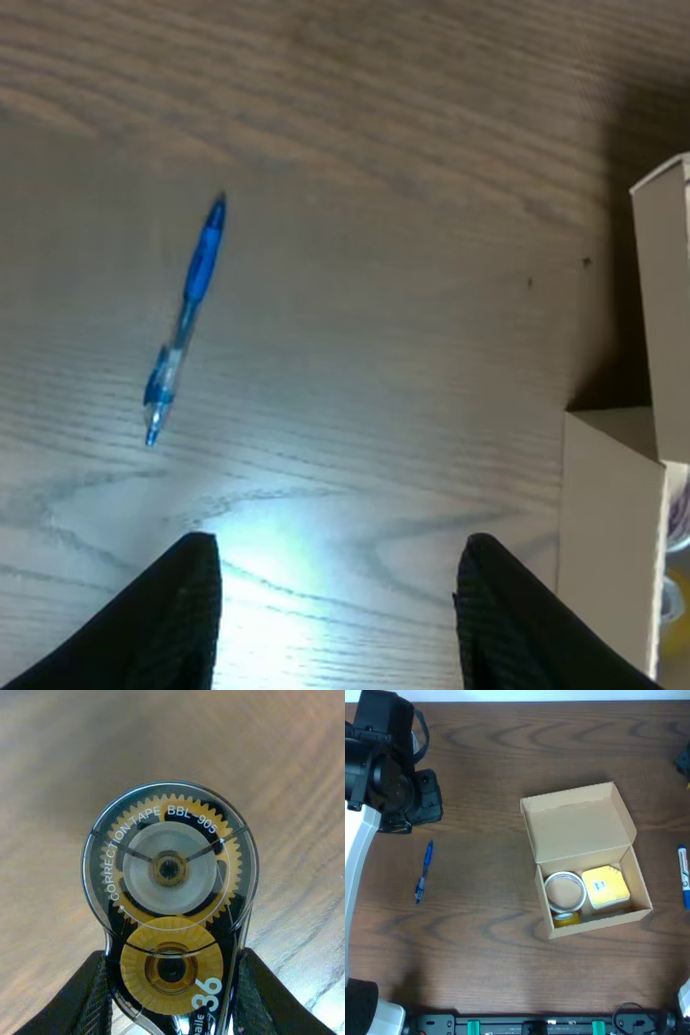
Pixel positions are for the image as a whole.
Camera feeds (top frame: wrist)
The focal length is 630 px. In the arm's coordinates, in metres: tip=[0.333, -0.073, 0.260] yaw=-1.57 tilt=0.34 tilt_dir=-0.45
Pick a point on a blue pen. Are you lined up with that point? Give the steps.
Blue pen: at (188, 327)
Where the gripper would land: (261, 334)
Gap right in the image ≈ -0.041 m
Gap up in the image ≈ 0.005 m
Image right, in the arm's axes = (cos(yaw), sin(yaw)) = (cos(-1.57), sin(-1.57)) = (0.001, -1.000)
Image up, in the arm's axes = (-sin(yaw), cos(yaw)) = (1.000, 0.001)
Move = gap right * image right + gap up * image up = -0.041 * (0.001, -1.000) + 0.005 * (1.000, 0.001) = (0.005, 0.041) m
Target = tip + move = (0.333, -0.073) + (0.005, 0.041) = (0.338, -0.032) m
Length of the move = sqrt(0.005^2 + 0.041^2) = 0.041 m
Lined up (within 0.02 m)? 0.041 >= 0.02, so no
